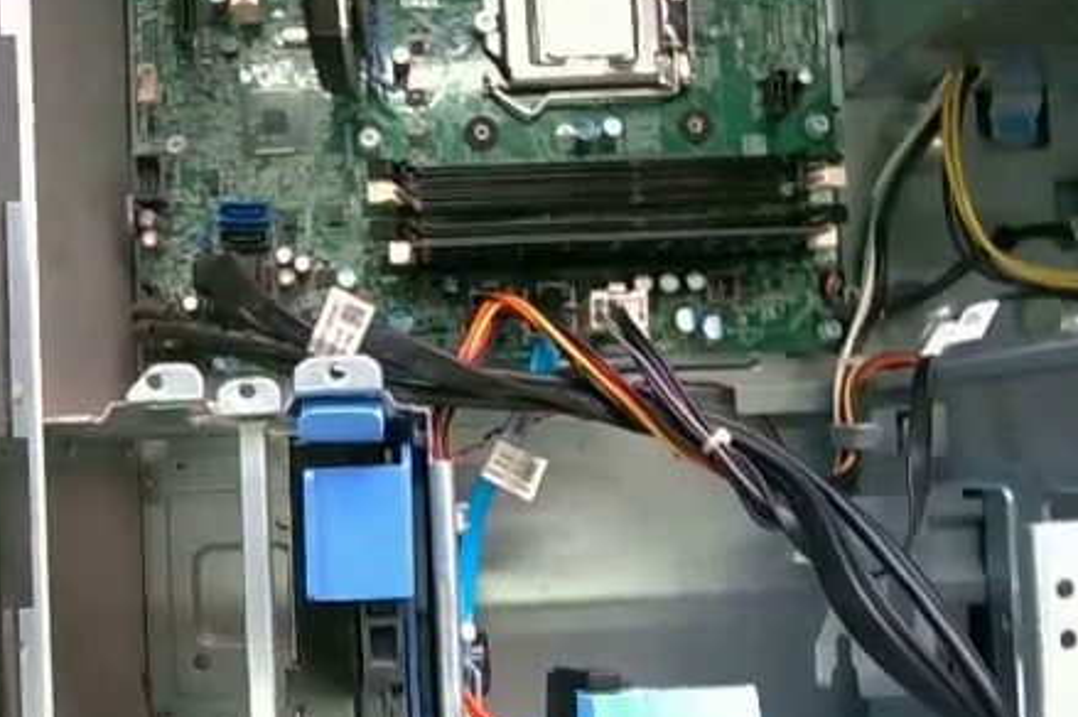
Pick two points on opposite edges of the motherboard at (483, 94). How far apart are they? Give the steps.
True span ≈ 24.3 cm
Endpoints: (133, 94), (833, 94)
Span in pixels = 833 − 133 = 700 px
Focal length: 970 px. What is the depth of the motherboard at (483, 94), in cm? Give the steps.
Depth = focal length × true span ÷ span in pixels = 970 × 24.3 ÷ 700 = 33.7 cm
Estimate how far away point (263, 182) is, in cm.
33.3
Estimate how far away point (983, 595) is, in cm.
33.8
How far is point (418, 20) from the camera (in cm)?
33.7
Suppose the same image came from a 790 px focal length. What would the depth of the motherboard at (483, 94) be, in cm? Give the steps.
Depth = focal length × true span ÷ span in pixels = 790 × 24.3 ÷ 700 = 27.4 cm
